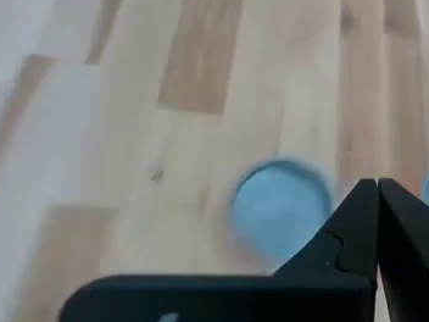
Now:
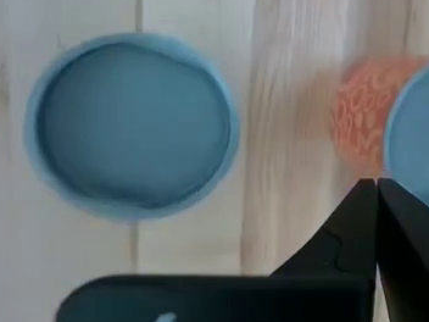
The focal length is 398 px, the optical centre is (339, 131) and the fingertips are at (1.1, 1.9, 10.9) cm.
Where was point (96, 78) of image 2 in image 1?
[261, 183]
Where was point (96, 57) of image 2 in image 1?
[262, 173]
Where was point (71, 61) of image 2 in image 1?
[249, 175]
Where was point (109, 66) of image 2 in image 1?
[265, 178]
